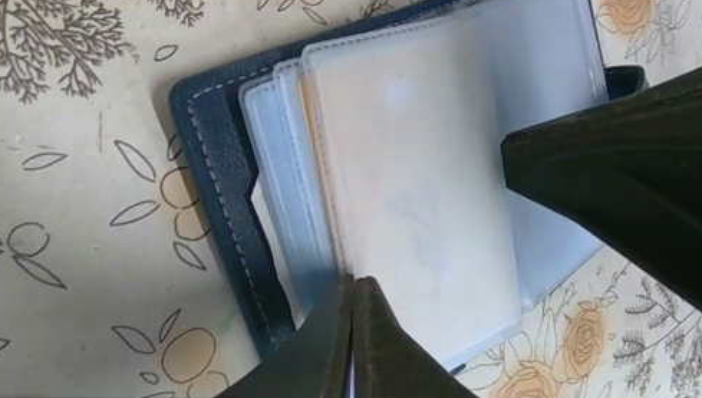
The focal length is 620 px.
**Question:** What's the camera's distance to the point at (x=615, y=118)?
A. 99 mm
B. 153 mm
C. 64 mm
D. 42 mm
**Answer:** B

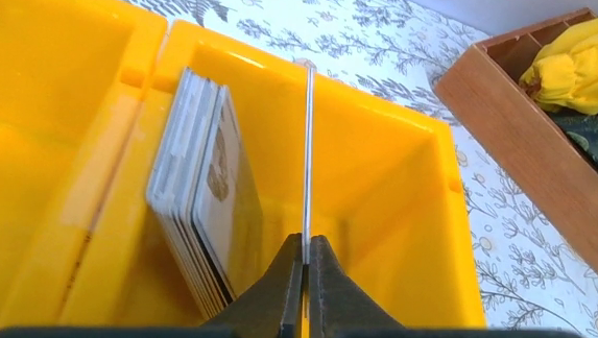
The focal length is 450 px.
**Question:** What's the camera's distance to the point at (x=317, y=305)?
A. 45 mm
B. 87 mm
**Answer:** B

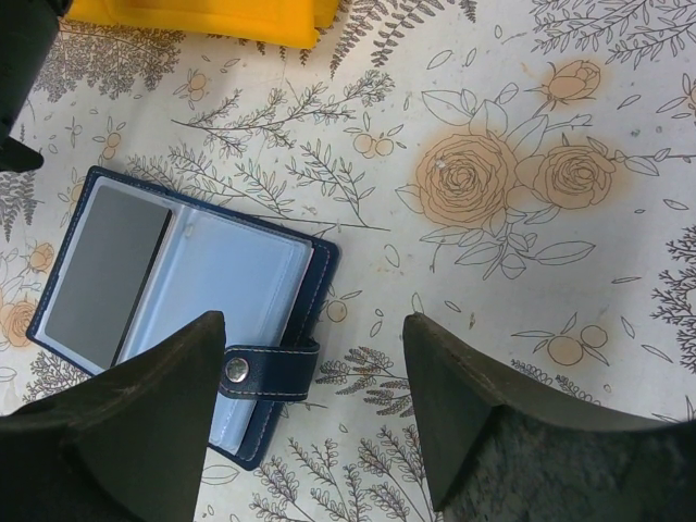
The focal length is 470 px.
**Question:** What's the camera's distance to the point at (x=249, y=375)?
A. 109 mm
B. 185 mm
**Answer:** B

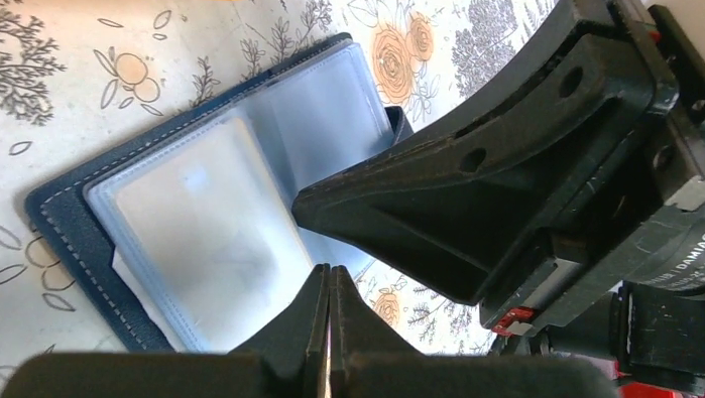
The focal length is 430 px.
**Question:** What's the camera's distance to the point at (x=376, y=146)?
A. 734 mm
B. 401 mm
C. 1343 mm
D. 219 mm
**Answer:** D

